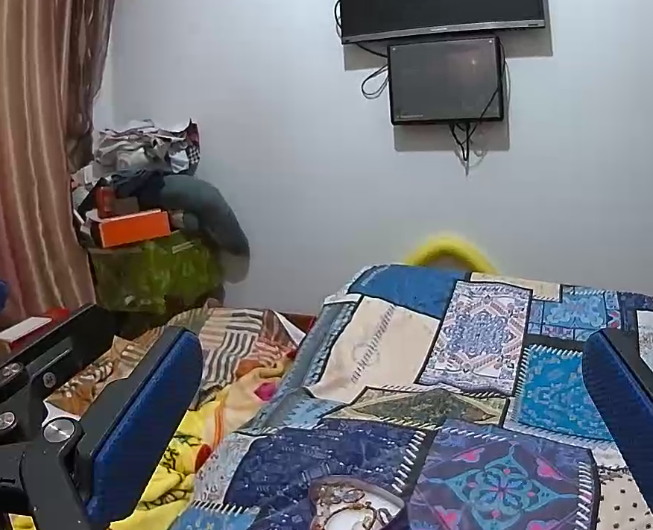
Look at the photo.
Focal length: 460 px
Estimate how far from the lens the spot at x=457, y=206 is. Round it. ~1.59 meters
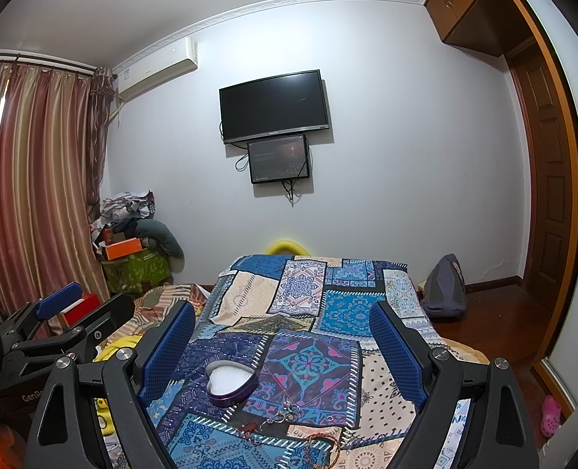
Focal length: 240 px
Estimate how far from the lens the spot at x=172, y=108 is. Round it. ~1.63 meters
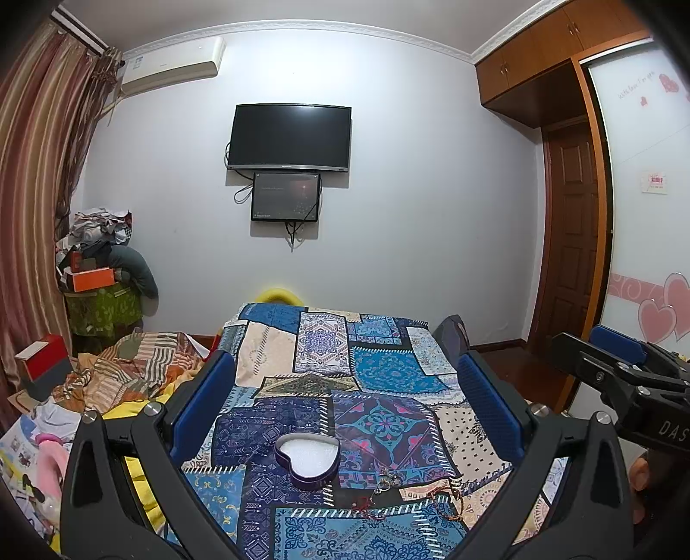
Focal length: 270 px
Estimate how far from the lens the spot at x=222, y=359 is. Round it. ~0.10 meters
